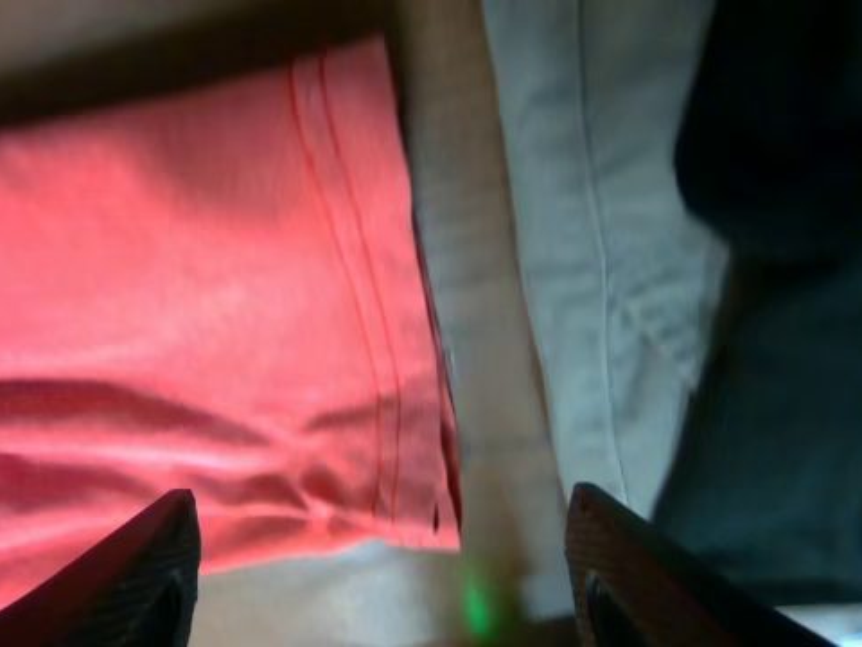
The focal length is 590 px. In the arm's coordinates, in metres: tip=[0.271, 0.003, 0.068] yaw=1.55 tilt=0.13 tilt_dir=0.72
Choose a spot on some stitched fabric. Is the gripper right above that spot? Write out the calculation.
Stitched fabric: at (119, 320)
Spot straight below the gripper: (356, 308)
Error right in the image ≈ -0.065 m
Error up in the image ≈ -0.002 m
Image right, in the arm's axes = (cos(yaw), sin(yaw)) = (cos(1.55), sin(1.55)) = (0.021, 1.000)
Image up, in the arm's axes = (-sin(yaw), cos(yaw)) = (-1.000, 0.021)
Move = error right · image right + error up · image up = -0.065 · (0.021, 1.000) + (-0.002) · (-1.000, 0.021) = (0.001, -0.065) m
Target = tip + move = (0.271, 0.003) + (0.001, -0.065) = (0.272, -0.062) m
Length of the move = √(0.001² + (-0.065)²) = 0.065 m
Lined up (within 0.02 m)? 0.065 ≥ 0.02, so no
